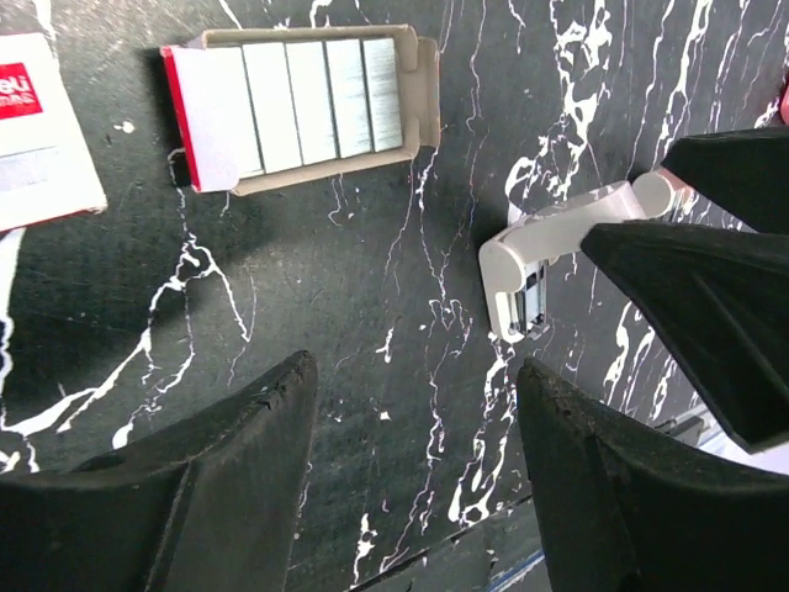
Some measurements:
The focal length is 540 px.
[request] Horizontal alignment with the small red-and-white box at (x=3, y=169) requires moving which way, left or right? Use a full sentence.
[reply] With respect to the fingers, the small red-and-white box at (x=3, y=169) is located on the left.
[request] How far must I push the gripper forward so the fingertips line up with the small red-and-white box at (x=3, y=169)? Report lengths in millimetres. Use a full sentence.
[reply] The remaining forward travel before the fingers are even with the small red-and-white box at (x=3, y=169) is 9mm.
